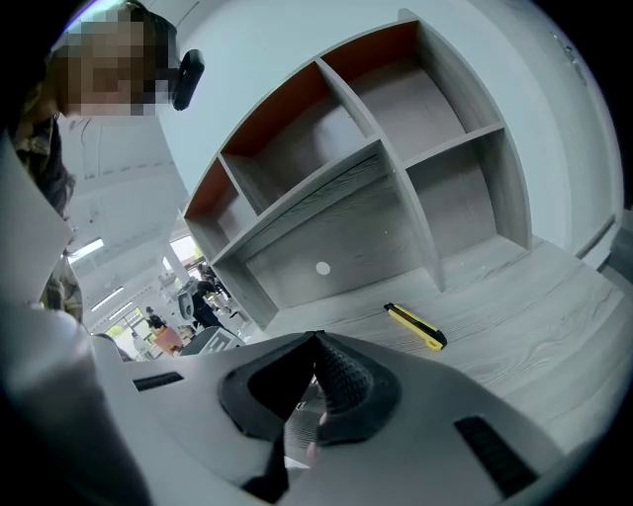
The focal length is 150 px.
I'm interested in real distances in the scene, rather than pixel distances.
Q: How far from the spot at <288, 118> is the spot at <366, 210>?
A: 0.334 meters
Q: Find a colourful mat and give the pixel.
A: colourful mat not visible
